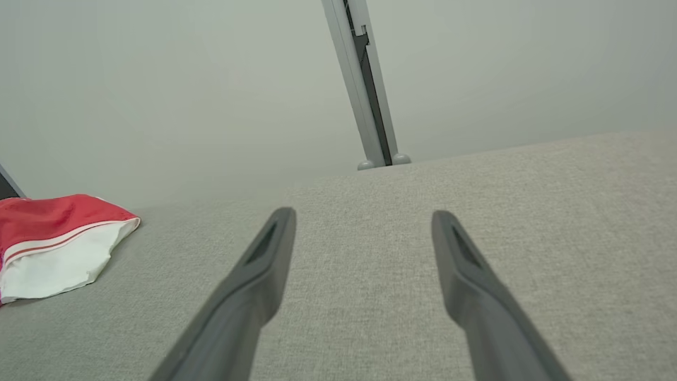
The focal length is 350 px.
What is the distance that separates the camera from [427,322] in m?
0.207

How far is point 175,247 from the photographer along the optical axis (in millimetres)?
393

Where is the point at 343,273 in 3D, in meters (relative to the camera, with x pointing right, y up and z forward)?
(0.004, -0.064, 0.271)

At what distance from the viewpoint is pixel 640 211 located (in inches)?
9.24

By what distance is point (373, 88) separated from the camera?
2.292ft

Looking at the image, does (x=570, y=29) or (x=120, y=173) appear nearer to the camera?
(x=570, y=29)

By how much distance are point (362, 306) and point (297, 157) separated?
1.915 ft

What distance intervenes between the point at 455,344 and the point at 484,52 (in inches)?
22.35

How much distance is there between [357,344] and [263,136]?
0.634 metres

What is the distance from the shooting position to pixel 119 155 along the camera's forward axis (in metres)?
0.896

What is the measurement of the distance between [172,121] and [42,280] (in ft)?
1.594

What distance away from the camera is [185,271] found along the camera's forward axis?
1.123ft

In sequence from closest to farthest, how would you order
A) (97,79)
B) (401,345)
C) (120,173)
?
1. (401,345)
2. (97,79)
3. (120,173)

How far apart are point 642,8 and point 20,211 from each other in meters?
0.942

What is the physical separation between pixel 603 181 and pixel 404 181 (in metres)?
0.186

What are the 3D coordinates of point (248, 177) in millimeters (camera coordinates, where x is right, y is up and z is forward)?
(-211, 30, 844)

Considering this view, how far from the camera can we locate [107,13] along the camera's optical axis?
0.720 metres

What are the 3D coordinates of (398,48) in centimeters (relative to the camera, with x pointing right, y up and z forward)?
(11.2, 26.2, 63.9)

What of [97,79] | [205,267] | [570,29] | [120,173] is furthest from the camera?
[120,173]

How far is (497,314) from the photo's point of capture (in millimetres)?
69

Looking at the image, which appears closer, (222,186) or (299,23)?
(299,23)

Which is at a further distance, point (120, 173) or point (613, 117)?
point (120, 173)

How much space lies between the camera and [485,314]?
0.070m
